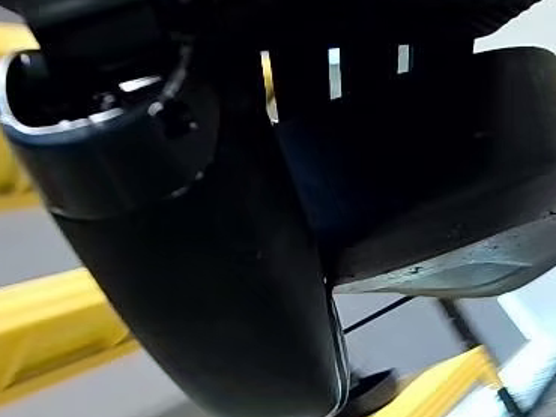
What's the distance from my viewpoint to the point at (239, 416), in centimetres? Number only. 8.6
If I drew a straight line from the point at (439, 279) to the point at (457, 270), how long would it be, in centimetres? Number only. 0.7
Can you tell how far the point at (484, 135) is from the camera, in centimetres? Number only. 8.4
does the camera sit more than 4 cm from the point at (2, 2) Yes
